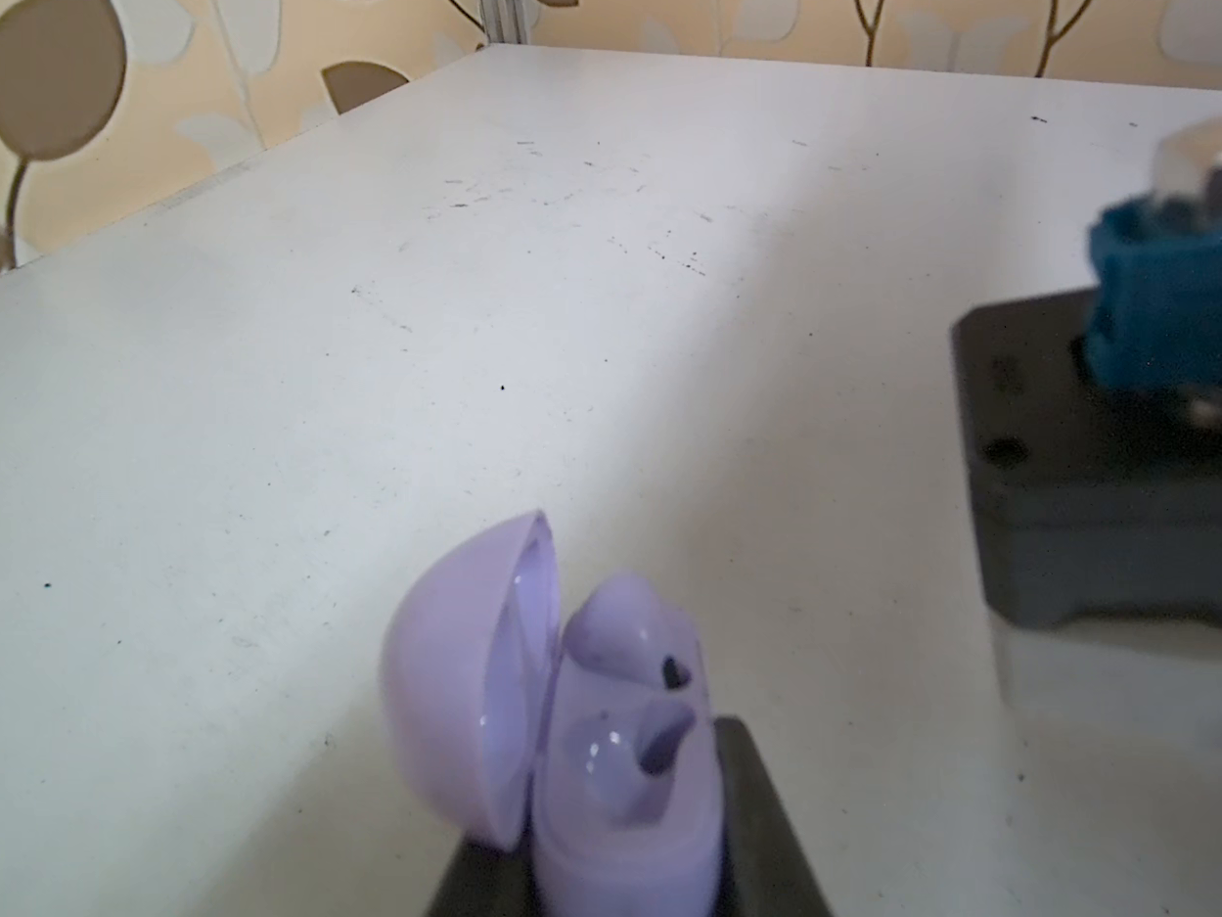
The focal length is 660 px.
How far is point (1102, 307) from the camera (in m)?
0.067
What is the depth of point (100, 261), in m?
0.393
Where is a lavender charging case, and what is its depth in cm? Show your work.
Position in the image: (556, 729)
Edge pixels: (403, 774), (711, 725)
Apparent size = sqrt((711 - 403)**2 + (774 - 725)**2) = 312 px
Actual size ~ 3.6 cm
Depth = focal length * actual size / apparent size = 660 * 3.6 / 312 = 7.6 cm
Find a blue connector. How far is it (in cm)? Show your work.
Position in the image: (1182, 325)
Edge pixels: (1180, 387), (1188, 227)
Apparent size = sqrt((1188 - 1180)**2 + (387 - 227)**2) = 160 px
Actual size ~ 1.6 cm
Depth = focal length * actual size / apparent size = 660 * 1.6 / 160 = 6.6 cm
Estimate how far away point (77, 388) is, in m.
0.300
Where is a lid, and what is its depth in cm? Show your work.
Position in the image: (471, 643)
Edge pixels: (438, 812), (493, 527)
Apparent size = sqrt((493 - 438)**2 + (812 - 527)**2) = 290 px
Actual size ~ 3.4 cm
Depth = focal length * actual size / apparent size = 660 * 3.4 / 290 = 7.7 cm
